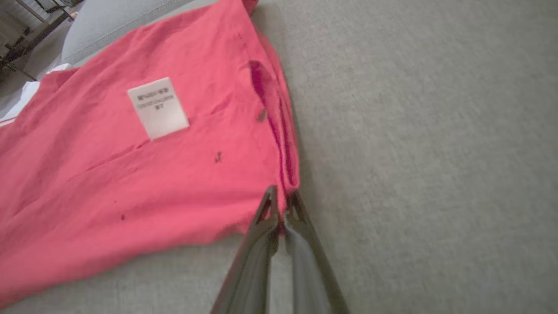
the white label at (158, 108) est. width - 1 in
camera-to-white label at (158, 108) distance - 5 in
